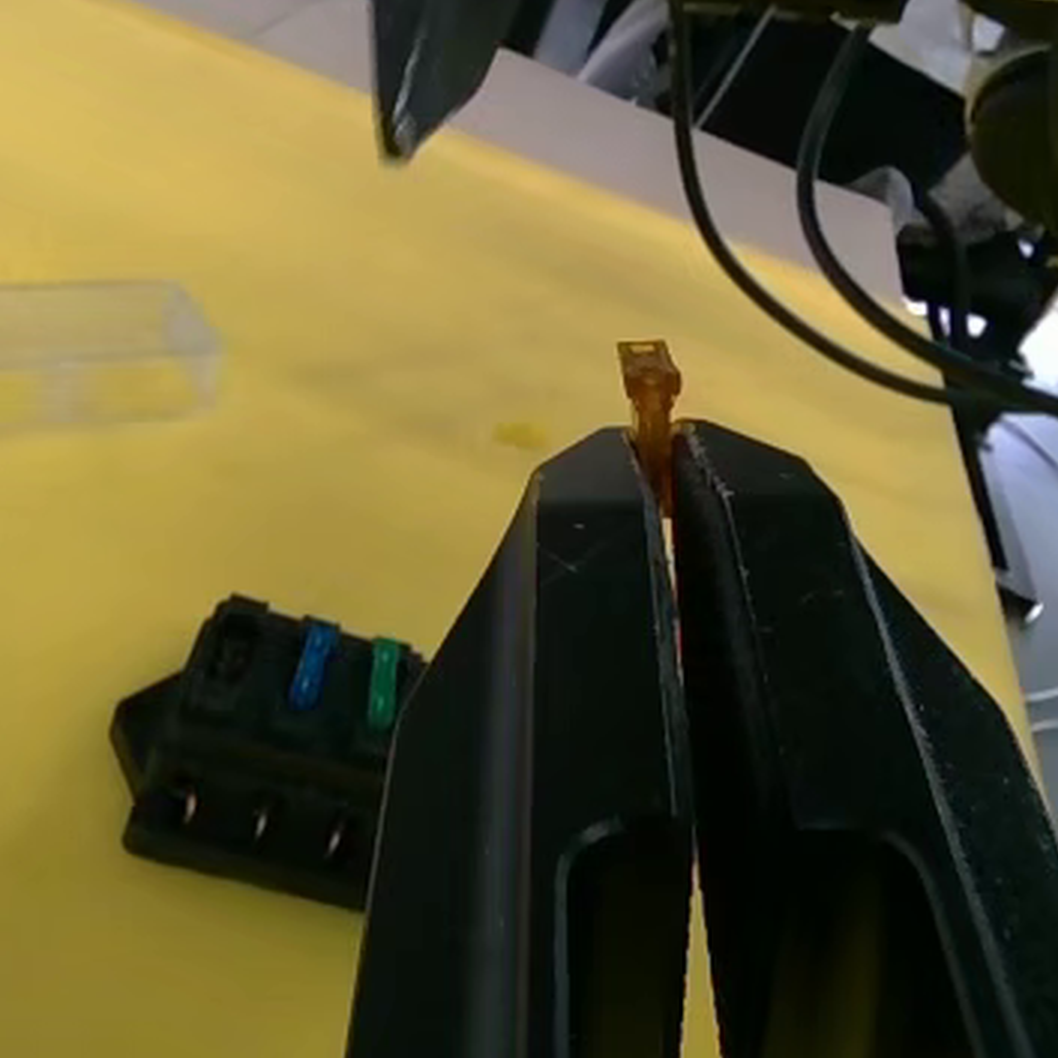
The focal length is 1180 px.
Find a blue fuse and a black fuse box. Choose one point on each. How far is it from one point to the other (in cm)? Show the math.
Blue fuse: pixel (322, 636), depth ≈ 22.7 cm
Black fuse box: pixel (250, 750), depth ≈ 20.7 cm
Difference in the image plane ≈ 1.8 cm
Depth difference = 22.7 − 20.7 = 2.0 cm
Distance = √(difference in the image plane² + depth difference²) = √(1.8² + 2.0²) = 2.7 cm
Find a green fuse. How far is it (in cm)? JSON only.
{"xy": [376, 702], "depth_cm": 21.8}
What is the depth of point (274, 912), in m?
0.214
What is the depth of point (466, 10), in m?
0.150
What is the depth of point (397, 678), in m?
0.225
